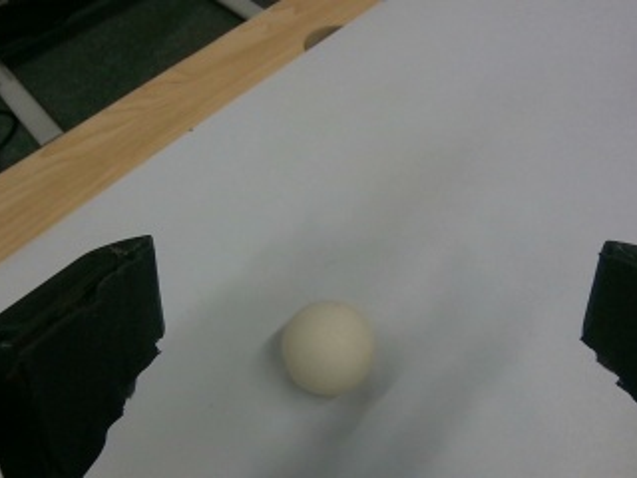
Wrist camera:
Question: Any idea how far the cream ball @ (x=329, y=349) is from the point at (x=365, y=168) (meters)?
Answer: Estimated: 0.129 m.

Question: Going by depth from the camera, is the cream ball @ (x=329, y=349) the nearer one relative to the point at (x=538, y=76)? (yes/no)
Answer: Yes

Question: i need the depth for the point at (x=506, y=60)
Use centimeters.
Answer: It's 30.7 cm away.

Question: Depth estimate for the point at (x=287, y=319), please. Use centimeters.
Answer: The camera is 21.7 cm from the point at (x=287, y=319).

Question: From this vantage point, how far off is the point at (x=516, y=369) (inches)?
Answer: 7.6 in.

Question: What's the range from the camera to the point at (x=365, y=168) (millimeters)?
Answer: The camera is 265 mm from the point at (x=365, y=168).

